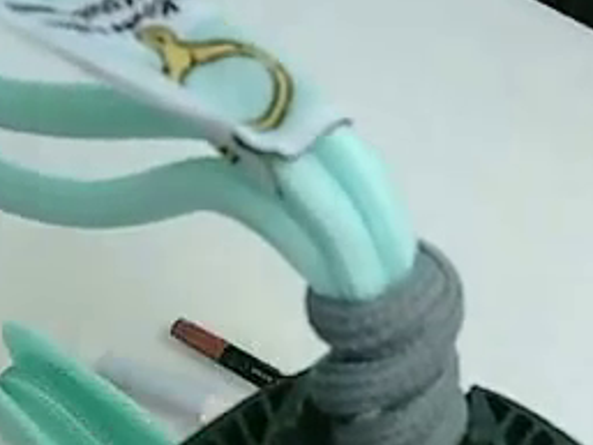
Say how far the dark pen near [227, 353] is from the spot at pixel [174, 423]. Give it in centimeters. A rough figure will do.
4

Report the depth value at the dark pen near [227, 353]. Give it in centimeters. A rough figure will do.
44

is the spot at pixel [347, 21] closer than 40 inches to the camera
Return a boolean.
True

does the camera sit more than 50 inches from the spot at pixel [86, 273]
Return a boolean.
False

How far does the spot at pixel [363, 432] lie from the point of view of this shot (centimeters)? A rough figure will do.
12

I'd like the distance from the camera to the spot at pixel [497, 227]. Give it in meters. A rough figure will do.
0.48

